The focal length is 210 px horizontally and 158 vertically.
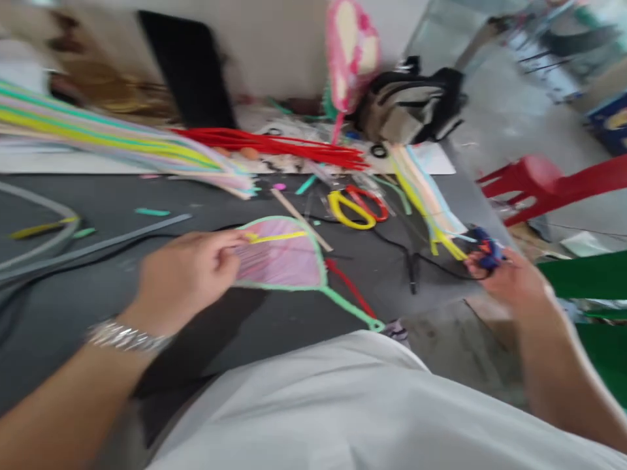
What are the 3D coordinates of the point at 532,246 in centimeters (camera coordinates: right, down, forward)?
(152.2, 10.7, 119.0)

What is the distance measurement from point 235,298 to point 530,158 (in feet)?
5.749

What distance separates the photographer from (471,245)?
36.5 centimetres

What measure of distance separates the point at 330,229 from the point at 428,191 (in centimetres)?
21.8

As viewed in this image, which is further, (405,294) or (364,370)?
(405,294)

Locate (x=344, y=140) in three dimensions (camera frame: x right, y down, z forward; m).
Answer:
(0.067, -0.264, 0.444)

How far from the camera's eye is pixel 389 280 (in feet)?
1.103

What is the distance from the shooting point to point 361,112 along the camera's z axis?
43.5 cm

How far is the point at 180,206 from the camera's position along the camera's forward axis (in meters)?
0.383

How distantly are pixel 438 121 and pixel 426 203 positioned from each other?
0.238m

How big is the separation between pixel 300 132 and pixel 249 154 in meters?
0.128

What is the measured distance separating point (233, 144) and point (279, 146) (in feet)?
0.235

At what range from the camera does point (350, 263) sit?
0.335 meters

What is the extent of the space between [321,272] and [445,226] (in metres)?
0.254

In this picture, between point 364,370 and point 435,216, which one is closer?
point 364,370

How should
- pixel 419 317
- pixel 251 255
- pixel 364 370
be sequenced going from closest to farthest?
pixel 364 370
pixel 251 255
pixel 419 317

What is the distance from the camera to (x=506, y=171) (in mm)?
1091

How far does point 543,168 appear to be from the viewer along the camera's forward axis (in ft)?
3.437

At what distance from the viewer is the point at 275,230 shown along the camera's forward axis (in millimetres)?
340

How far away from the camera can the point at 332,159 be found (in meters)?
0.404

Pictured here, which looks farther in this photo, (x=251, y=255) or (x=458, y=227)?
(x=458, y=227)

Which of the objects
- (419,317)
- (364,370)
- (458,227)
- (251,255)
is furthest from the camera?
(419,317)

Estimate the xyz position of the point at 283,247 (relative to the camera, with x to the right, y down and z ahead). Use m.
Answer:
(-0.040, 0.024, 0.335)
